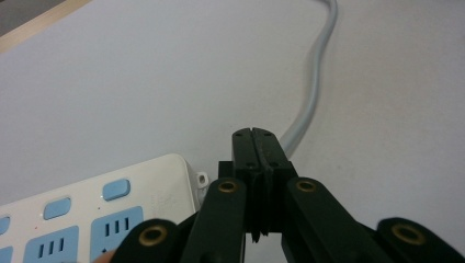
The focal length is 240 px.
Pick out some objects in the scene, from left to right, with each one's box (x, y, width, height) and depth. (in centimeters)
- white power strip: [0, 155, 209, 108], 15.5 cm
- white cable: [280, 0, 58, 158], 20.4 cm

